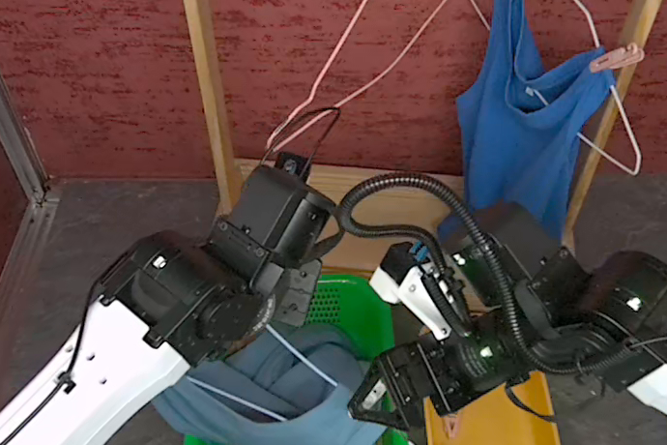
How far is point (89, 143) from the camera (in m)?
1.203
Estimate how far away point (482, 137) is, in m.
0.978
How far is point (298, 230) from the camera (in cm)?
51.6
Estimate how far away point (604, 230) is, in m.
1.171
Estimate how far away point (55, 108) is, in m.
1.141
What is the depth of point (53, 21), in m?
1.023
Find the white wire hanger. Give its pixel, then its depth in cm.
(635, 170), 74.4 cm
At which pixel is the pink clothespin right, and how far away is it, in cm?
(626, 56), 72.9 cm
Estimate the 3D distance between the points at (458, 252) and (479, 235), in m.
0.024
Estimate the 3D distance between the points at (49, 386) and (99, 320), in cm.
4.9
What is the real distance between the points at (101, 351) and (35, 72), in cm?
80.9
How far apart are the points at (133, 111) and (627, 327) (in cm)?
92.3
